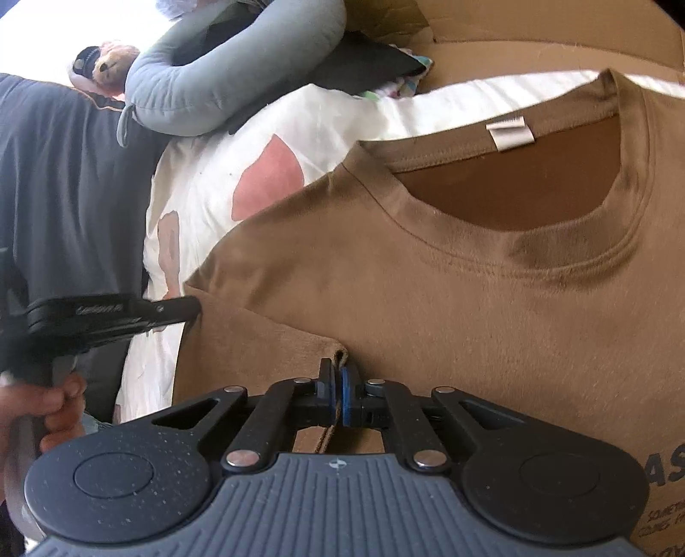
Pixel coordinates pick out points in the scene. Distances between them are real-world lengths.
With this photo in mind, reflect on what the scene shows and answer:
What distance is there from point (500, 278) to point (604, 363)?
6.1 cm

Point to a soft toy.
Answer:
[109, 64]

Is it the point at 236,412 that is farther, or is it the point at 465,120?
the point at 465,120

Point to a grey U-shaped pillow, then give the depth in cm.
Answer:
(205, 85), 24.0 cm

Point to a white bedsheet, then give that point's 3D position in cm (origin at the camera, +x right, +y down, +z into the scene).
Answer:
[201,193], at (-12.8, -8.8, 26.8)

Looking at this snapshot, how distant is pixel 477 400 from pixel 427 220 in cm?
10.4

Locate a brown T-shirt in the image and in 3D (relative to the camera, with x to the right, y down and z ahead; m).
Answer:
[471, 300], at (0.060, 0.006, 0.133)

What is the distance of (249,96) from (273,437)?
11.55 inches

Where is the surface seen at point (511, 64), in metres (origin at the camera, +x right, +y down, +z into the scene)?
(0.159, -0.202, 0.202)

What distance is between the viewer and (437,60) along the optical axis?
10.79 inches

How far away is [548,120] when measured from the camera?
0.130 m

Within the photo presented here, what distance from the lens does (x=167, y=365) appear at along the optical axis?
0.945 feet

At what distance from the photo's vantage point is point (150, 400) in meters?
0.296

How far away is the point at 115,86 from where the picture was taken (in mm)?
337

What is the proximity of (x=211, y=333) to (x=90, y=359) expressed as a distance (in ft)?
1.027

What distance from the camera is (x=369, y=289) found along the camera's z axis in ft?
0.551

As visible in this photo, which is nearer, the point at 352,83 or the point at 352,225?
the point at 352,225

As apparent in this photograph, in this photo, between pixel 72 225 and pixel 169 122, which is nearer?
pixel 169 122

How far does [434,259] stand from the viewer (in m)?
0.150

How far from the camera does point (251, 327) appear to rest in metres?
0.204

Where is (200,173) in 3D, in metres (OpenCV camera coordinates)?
(-0.138, -0.113, 0.281)
